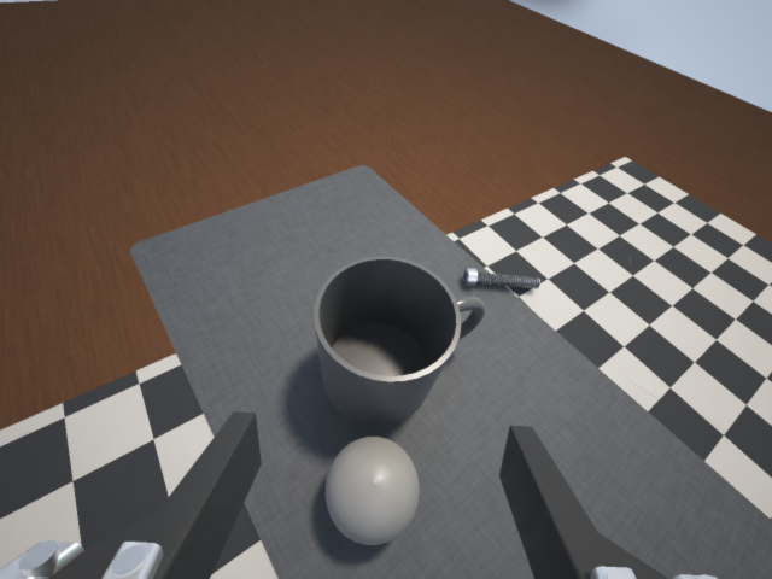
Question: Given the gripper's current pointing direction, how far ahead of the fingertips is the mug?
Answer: 18.7 centimeters.

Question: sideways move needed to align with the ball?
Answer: 0.7 centimeters to the left.

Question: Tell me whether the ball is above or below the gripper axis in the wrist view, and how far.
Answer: 8.7 centimeters down.

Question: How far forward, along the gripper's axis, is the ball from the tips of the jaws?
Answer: 5.6 centimeters.

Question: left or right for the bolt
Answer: Right.

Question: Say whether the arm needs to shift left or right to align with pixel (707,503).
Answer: Right.

